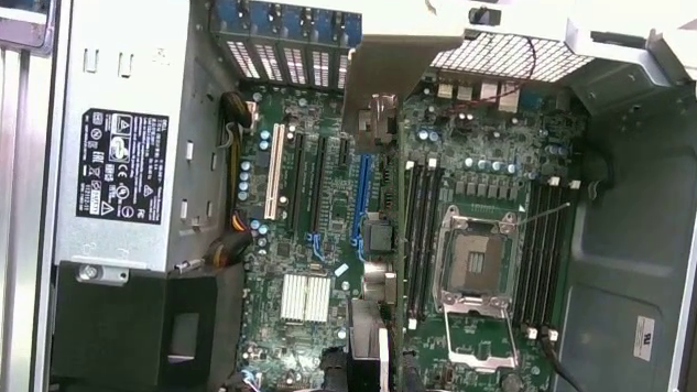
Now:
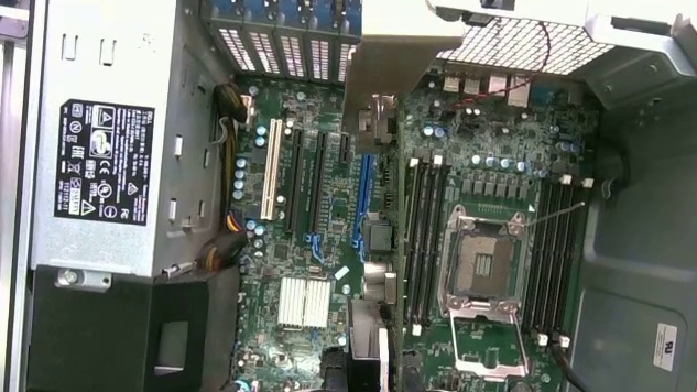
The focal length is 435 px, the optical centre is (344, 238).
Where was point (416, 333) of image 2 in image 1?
[412, 327]
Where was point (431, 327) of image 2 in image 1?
[426, 321]
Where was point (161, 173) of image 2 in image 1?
[174, 176]
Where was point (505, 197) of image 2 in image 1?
[497, 198]
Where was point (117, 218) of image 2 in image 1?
[134, 218]
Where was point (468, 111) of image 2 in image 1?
[461, 116]
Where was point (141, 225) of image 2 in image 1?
[156, 224]
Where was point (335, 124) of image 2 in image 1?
[335, 129]
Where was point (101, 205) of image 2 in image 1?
[119, 206]
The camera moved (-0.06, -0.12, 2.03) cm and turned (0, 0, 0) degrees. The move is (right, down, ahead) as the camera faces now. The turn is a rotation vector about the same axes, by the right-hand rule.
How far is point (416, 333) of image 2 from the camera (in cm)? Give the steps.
Same point in image 1: (412, 327)
Lens distortion: small
With the camera's turn undone = (412, 327) rotated by (0, 0, 0) degrees = (412, 327)
Shift in y = 327 - 333 = -6 px, too small to triangulate
Estimated depth ≈ 37.7 cm
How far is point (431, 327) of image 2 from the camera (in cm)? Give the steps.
Same point in image 1: (426, 321)
Lens distortion: small
With the camera's turn undone = (426, 321) rotated by (0, 0, 0) degrees = (426, 321)
Shift in y = 321 - 327 = -6 px, too small to triangulate
Estimated depth ≈ 39.1 cm
